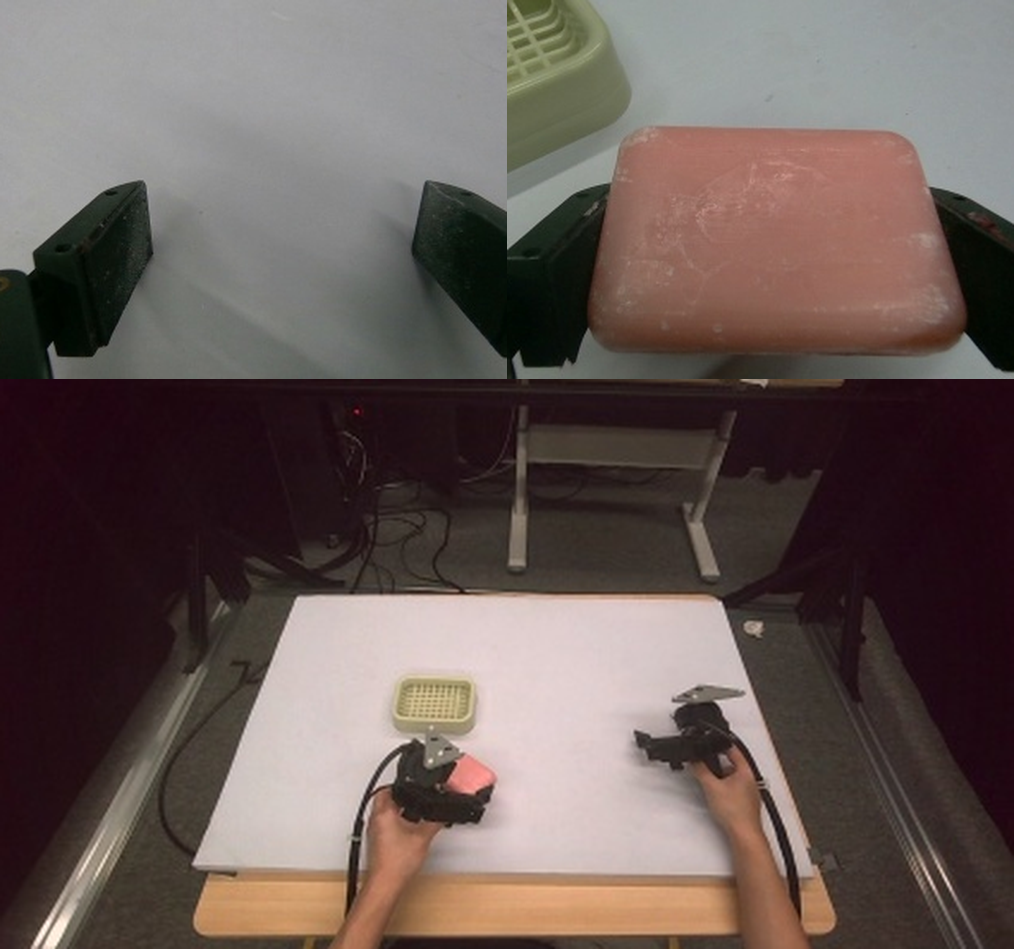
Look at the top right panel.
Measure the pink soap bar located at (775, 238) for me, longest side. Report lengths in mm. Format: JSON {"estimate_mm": 72}
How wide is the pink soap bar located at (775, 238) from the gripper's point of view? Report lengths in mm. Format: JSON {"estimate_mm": 49}
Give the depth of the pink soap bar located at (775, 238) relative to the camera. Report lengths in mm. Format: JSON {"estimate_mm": 72}
